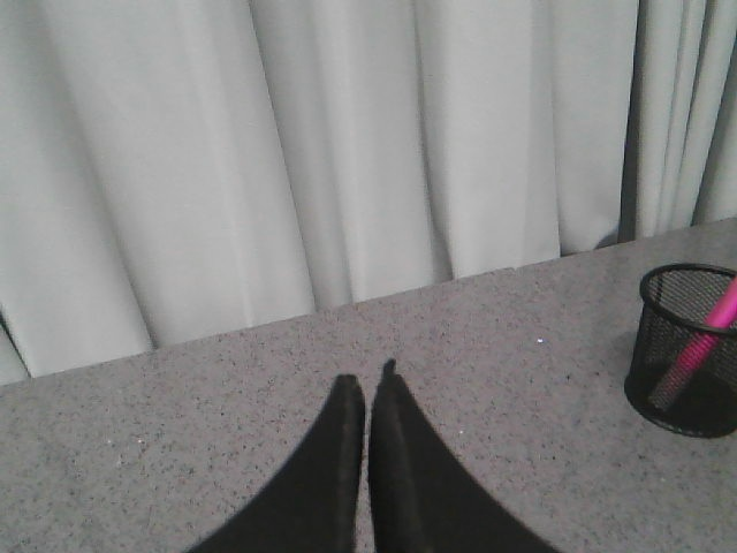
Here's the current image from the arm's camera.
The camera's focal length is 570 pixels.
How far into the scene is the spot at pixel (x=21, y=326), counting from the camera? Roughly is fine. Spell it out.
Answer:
forty-nine centimetres
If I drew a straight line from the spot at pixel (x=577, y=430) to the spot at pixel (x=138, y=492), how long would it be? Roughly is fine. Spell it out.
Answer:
thirty-two centimetres
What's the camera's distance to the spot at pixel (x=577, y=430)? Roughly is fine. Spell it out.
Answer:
forty-two centimetres
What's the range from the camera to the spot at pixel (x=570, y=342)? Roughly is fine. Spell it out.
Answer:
fifty centimetres
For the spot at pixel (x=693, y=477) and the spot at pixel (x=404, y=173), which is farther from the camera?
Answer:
the spot at pixel (x=404, y=173)
